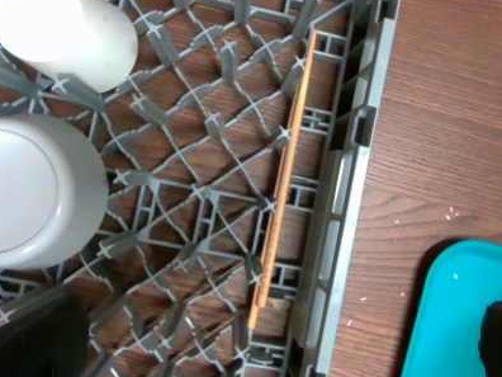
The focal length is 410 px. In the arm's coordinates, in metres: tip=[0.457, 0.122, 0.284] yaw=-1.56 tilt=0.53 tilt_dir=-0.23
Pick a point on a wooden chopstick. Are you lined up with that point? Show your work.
Wooden chopstick: at (294, 121)
Spot straight below the gripper: (242, 227)
Offset right in the picture ≈ 0.040 m
Offset up in the picture ≈ 0.089 m
Picture right, in the arm's axes = (cos(yaw), sin(yaw)) = (cos(-1.56), sin(-1.56)) = (0.011, -1.000)
Picture up, in the arm's axes = (-sin(yaw), cos(yaw)) = (1.000, 0.011)
Move = offset right · picture right + offset up · picture up = 0.040 · (0.011, -1.000) + 0.089 · (1.000, 0.011) = (0.089, -0.039) m
New position = tip + move = (0.457, 0.122) + (0.089, -0.039) = (0.546, 0.083) m
Length of the move = √(0.089² + (-0.039)²) = 0.097 m
Lined up (within 0.02 m)? 0.097 ≥ 0.02, so no
